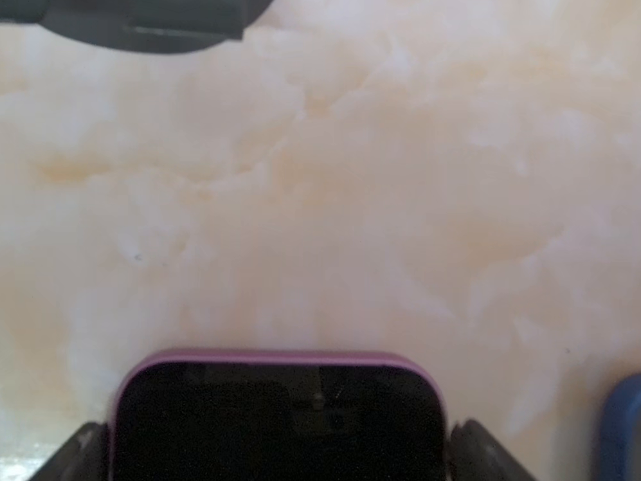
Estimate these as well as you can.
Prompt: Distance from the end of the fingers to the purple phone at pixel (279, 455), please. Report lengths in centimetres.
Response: 0.2

